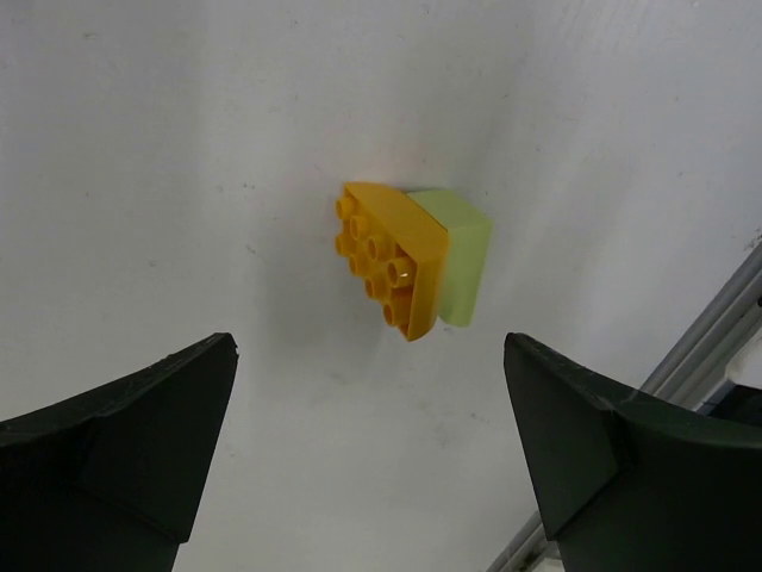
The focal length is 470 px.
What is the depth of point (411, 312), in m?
0.15
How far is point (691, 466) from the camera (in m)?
0.06
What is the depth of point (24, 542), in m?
0.07
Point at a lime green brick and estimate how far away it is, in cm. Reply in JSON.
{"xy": [469, 229], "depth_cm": 16.2}
